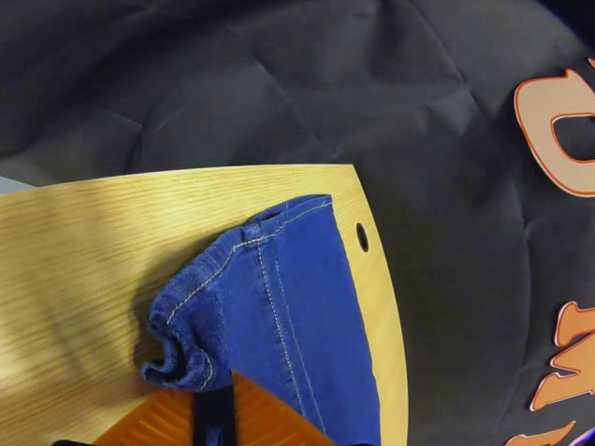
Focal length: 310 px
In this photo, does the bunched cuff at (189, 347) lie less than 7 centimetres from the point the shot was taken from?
no
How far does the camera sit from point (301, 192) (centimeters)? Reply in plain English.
That's 36.0 centimetres.
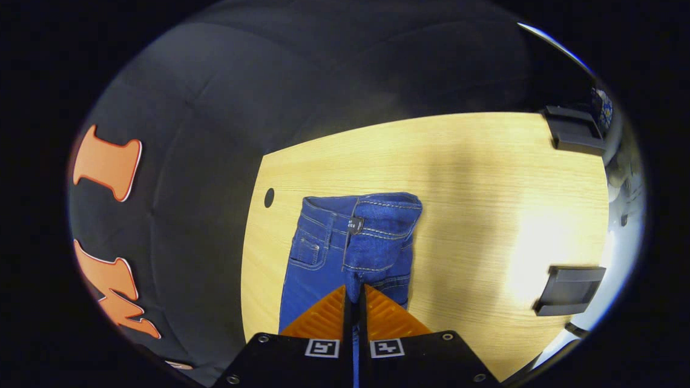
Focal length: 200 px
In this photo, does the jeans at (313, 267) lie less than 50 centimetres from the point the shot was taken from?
yes
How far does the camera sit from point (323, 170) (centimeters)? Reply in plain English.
That's 34.2 centimetres.
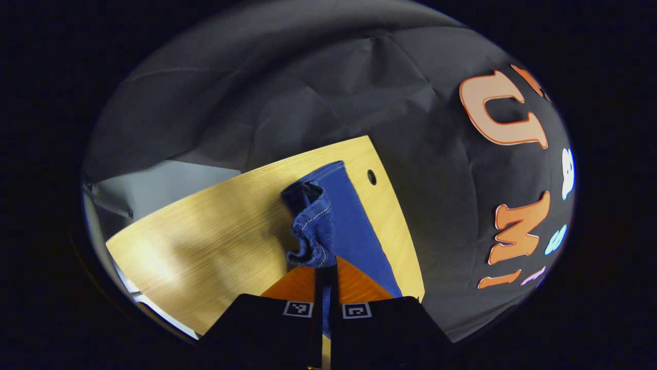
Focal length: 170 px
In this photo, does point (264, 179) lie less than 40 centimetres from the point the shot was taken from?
yes
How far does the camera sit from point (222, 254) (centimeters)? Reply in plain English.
That's 16.4 centimetres.
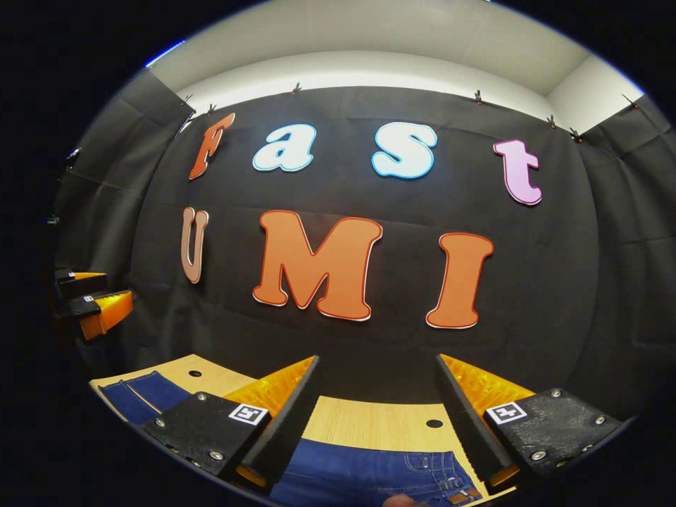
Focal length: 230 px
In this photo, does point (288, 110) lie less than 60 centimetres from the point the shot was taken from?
no
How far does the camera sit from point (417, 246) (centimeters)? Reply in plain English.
That's 57.4 centimetres.
